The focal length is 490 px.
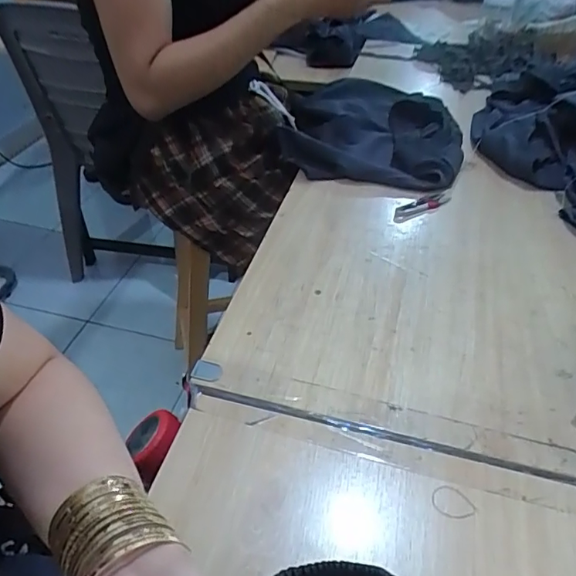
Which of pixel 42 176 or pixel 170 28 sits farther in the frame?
pixel 42 176

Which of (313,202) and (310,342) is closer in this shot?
(310,342)

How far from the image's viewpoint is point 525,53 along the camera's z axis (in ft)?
3.720

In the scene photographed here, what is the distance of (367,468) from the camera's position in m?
0.410

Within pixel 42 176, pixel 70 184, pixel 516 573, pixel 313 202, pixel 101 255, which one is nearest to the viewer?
pixel 516 573

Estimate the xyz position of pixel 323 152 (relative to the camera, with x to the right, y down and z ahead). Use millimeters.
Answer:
(57, -214, 777)

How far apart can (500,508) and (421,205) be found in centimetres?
43.2

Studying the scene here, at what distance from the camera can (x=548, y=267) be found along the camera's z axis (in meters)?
0.610

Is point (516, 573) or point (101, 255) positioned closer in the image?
point (516, 573)

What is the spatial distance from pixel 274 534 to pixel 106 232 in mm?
2198

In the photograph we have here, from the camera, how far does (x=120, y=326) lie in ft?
5.317

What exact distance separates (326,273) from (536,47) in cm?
96.3

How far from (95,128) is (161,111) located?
279 millimetres

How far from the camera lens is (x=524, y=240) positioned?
0.655 metres

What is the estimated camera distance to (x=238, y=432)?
0.434m

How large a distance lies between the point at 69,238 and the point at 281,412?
5.164 ft

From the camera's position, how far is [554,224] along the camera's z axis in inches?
26.49

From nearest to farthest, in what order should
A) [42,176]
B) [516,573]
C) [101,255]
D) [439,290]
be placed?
[516,573] → [439,290] → [101,255] → [42,176]

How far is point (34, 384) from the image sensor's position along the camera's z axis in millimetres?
321

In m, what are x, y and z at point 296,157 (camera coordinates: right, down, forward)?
(0.015, -0.222, 0.840)

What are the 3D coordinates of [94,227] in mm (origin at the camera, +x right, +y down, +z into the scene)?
(-929, -291, 2369)

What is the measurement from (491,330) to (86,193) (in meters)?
2.193

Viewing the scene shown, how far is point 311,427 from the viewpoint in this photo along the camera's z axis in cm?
44.1
